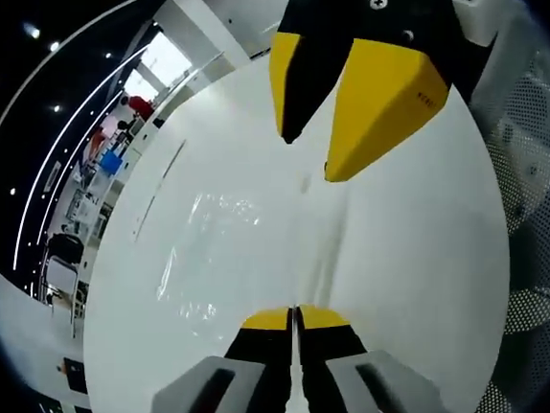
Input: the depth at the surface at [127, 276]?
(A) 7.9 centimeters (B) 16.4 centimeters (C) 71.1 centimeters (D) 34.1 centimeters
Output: (D)
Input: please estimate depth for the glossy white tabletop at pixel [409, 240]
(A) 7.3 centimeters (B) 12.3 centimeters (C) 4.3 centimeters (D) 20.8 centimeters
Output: (B)
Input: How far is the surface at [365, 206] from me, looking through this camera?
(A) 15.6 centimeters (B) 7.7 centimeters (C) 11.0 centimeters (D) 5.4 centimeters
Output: (A)
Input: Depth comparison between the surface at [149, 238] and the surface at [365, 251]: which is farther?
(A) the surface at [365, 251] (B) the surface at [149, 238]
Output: (B)
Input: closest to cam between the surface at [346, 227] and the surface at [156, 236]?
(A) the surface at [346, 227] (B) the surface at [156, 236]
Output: (A)
